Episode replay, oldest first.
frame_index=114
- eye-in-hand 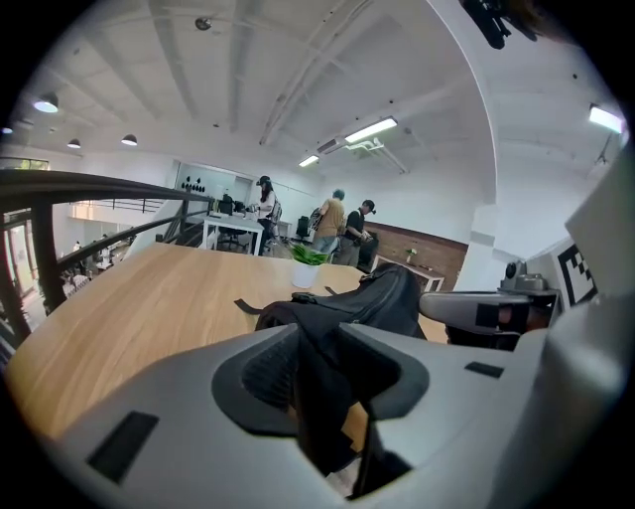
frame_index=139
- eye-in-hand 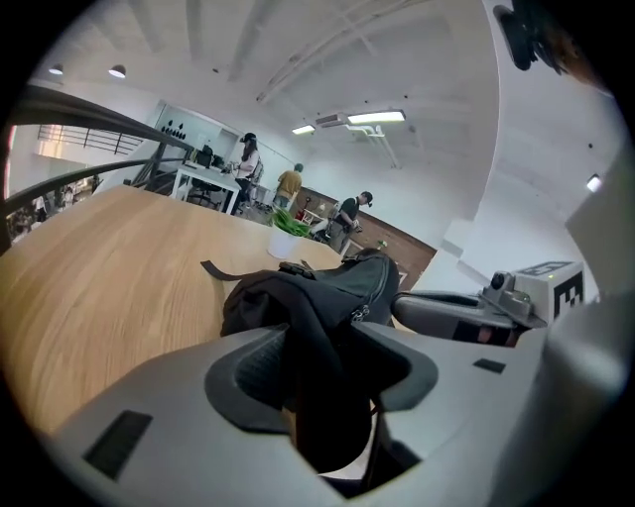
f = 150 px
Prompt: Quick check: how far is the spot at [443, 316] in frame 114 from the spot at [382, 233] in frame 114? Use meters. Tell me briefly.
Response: Roughly 3.69 metres.

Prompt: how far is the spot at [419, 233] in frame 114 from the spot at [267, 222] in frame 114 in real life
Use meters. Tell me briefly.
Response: Around 3.00 metres.

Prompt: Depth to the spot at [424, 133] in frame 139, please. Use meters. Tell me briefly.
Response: 1.95 metres or so.

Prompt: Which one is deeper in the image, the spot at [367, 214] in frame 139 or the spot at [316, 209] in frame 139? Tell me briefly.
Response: Probably the spot at [316, 209] in frame 139.

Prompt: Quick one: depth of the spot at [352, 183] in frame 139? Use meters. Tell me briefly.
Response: About 3.81 metres from the camera.

